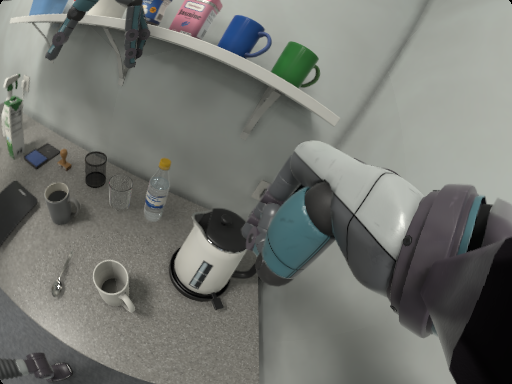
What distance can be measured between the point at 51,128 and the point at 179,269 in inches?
37.08

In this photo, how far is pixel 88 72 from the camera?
1.352ft

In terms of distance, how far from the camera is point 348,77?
47.4 centimetres

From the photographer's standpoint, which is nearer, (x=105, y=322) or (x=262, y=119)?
(x=105, y=322)

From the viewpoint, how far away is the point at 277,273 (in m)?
0.112

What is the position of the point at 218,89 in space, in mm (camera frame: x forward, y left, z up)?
(506, 112, 305)

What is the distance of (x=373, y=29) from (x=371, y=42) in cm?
5.2

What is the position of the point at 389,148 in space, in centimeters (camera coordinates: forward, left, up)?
(38.1, -32.6, 10.6)

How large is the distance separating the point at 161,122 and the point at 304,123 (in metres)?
0.468

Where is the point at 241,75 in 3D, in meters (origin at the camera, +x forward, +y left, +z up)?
(0.485, 0.042, 0.338)

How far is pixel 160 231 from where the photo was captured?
0.538 meters

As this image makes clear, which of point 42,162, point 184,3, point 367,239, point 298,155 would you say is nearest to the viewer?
point 367,239

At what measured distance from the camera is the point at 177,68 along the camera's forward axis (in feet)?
1.511

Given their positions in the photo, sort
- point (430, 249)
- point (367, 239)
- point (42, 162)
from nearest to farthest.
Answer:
point (430, 249) → point (367, 239) → point (42, 162)

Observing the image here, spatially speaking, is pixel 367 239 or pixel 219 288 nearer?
pixel 367 239

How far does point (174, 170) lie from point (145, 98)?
281mm

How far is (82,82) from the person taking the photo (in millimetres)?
428

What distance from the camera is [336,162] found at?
0.097 meters

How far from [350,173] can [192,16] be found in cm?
44.7

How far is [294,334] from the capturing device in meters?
0.397

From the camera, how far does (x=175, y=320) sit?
1.183 feet

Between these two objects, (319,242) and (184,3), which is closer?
(319,242)

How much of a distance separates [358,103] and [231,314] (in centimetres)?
74.8
